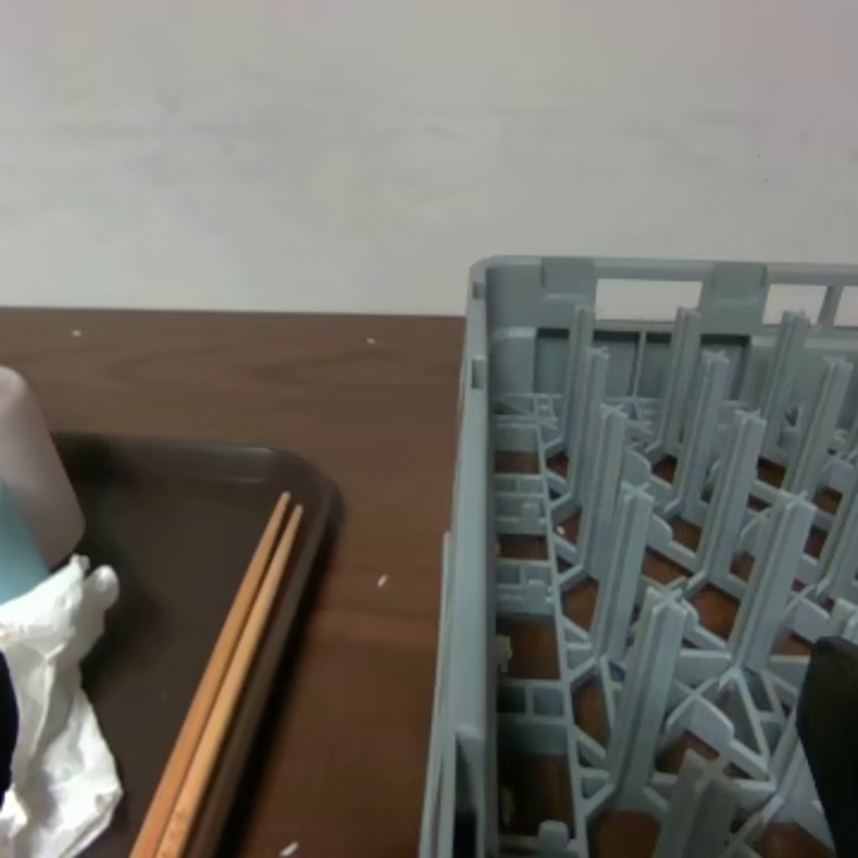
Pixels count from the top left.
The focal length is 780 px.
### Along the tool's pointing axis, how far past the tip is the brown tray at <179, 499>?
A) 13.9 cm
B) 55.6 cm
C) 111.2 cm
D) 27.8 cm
D

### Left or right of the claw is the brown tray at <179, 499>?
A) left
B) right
A

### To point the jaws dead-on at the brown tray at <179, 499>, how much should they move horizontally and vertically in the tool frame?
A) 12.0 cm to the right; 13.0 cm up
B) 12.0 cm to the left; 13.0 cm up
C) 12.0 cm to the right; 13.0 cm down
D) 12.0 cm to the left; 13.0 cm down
D

